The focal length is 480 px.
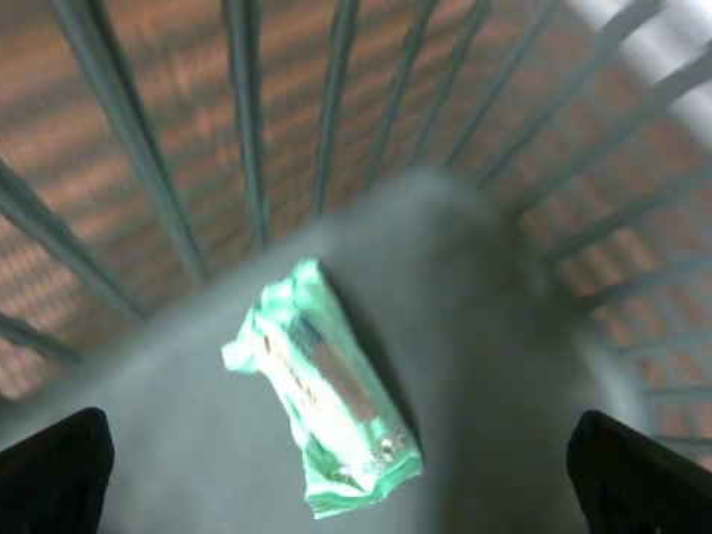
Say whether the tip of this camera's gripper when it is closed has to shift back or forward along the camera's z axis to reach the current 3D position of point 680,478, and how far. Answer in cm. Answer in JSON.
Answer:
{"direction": "back", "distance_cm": 2.6}

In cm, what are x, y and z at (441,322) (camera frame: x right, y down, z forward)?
(5.1, 3.4, 29.4)

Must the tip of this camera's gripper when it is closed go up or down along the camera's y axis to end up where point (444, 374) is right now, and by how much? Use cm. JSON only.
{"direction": "down", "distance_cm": 2.9}

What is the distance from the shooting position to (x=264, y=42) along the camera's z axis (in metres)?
0.138

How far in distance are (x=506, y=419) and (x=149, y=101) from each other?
9.83 inches

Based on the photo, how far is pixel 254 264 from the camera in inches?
10.95

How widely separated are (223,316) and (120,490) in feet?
0.332

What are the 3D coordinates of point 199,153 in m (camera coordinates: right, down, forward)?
(-0.053, -0.038, 0.161)

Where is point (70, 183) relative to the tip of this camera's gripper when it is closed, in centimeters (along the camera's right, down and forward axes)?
(-7.7, -5.8, 3.9)

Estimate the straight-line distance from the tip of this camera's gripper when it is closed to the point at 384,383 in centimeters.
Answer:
18.6

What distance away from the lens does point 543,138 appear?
26.1 centimetres

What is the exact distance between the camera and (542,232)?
0.297 meters

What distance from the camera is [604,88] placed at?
0.221 metres

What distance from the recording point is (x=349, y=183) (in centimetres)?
27.2

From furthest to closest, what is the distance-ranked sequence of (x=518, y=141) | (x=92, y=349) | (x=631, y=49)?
(x=518, y=141) > (x=92, y=349) > (x=631, y=49)

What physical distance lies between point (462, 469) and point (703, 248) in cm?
16.4

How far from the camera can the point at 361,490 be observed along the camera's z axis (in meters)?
0.214

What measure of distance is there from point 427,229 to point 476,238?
3.3 cm

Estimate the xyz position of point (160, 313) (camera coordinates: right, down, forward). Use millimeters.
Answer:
(-104, 25, 253)

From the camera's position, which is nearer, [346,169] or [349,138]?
[349,138]

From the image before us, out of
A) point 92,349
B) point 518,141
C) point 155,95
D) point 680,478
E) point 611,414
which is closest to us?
point 680,478

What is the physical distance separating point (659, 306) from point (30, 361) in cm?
31.0

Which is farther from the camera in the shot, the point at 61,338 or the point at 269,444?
the point at 269,444

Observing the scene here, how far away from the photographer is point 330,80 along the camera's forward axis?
17.6 cm

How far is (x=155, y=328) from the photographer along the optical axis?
25.8cm

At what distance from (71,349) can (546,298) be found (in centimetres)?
27.1
